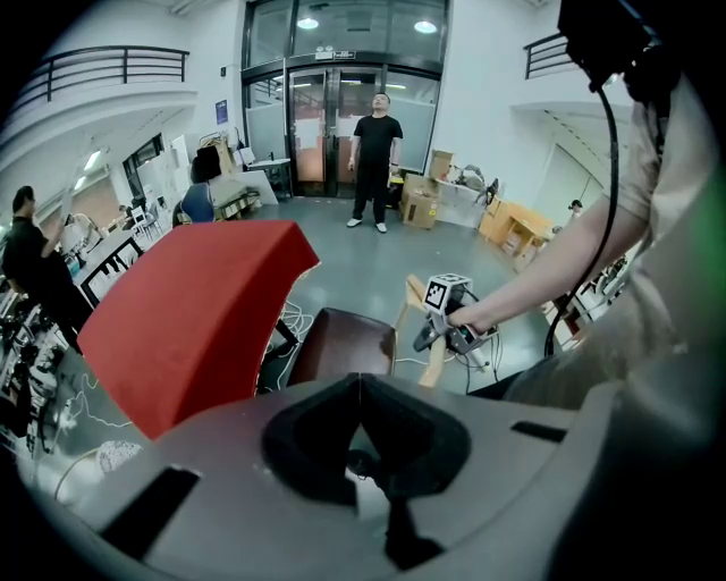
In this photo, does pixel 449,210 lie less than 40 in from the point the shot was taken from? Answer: no
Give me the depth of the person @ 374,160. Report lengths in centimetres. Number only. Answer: 164.7
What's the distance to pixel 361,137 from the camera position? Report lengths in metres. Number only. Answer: 1.557
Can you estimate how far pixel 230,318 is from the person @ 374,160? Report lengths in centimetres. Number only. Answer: 207.8
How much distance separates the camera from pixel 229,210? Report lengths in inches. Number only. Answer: 82.4
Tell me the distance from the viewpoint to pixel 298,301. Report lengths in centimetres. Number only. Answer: 129.8
